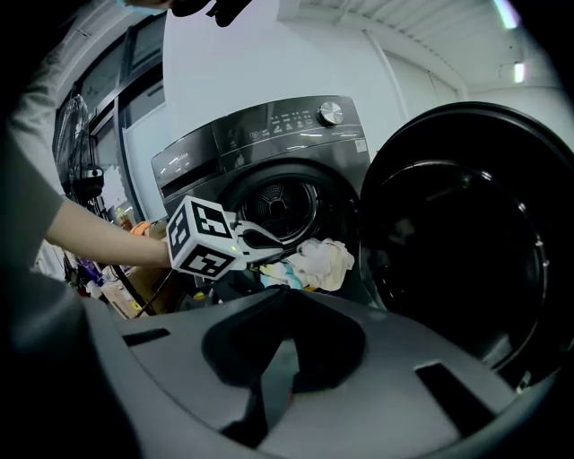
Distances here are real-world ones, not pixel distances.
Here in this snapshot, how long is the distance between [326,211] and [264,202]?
37.3cm

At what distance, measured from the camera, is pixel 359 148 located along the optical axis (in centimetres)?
32.6

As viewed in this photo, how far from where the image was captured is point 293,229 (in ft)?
2.804

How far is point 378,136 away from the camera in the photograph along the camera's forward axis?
1.088 m

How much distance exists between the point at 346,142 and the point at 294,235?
62.3cm

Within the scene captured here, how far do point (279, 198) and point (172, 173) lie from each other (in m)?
0.580

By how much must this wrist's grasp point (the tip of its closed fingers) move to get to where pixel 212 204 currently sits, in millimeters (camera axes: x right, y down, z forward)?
(-104, -80, 72)

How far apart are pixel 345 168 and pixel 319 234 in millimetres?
552

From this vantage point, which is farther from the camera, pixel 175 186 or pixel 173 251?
pixel 175 186

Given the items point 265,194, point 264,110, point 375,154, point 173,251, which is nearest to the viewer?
point 173,251

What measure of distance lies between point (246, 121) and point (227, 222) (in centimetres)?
24.2

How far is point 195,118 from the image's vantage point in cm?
77.9

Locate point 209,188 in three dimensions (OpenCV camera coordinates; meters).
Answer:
(-0.189, -0.082, 0.289)

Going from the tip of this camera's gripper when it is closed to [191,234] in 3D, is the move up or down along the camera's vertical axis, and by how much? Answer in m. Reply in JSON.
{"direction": "up", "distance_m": 0.042}

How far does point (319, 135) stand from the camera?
295mm

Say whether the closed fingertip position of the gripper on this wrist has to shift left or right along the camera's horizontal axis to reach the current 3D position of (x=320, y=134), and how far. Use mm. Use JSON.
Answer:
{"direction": "right", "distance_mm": 83}

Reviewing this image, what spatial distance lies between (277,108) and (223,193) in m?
0.238

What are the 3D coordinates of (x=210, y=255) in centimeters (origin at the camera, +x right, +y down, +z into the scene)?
(-8.8, 3.5, 13.7)

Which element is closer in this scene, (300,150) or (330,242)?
(300,150)

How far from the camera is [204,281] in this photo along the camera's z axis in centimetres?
21.7

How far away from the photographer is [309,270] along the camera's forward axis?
16.33 inches

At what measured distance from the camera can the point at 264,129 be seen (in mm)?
269

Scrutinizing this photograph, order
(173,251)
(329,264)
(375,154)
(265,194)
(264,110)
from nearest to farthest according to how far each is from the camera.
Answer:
(173,251)
(264,110)
(329,264)
(265,194)
(375,154)

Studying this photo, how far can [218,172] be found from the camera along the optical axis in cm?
28.2

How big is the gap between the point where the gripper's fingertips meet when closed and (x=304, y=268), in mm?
337

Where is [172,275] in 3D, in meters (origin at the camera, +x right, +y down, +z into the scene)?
(-0.912, 0.408, 0.831)

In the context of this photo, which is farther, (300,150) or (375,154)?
(375,154)
